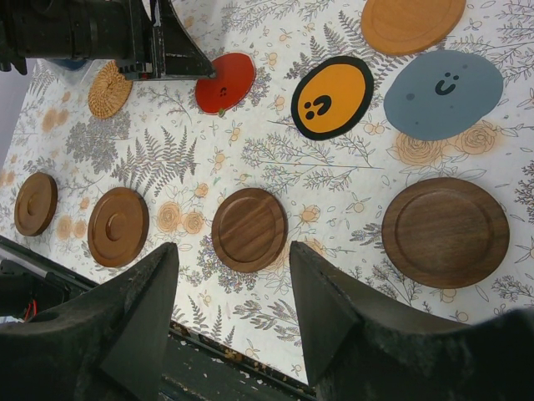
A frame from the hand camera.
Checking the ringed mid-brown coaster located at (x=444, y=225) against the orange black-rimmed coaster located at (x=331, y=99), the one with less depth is the ringed mid-brown coaster.
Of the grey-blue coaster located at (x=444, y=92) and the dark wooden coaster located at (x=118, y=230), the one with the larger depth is the dark wooden coaster.
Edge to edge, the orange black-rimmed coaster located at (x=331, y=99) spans 8.9 centimeters.
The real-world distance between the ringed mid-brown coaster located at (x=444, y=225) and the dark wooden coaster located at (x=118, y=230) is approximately 38.3 centimeters.
